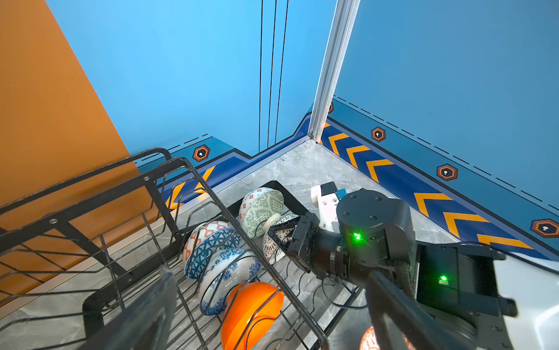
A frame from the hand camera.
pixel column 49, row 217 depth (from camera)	0.217 m
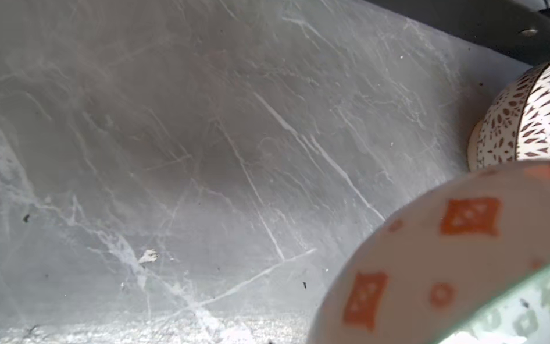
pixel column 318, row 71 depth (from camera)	0.220 m
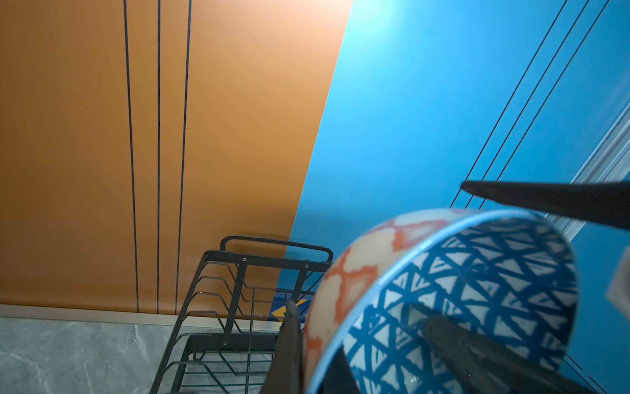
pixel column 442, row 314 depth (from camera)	0.128 m
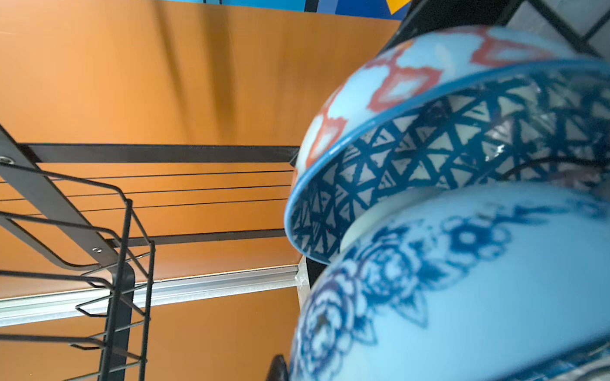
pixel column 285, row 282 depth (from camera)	0.748 m
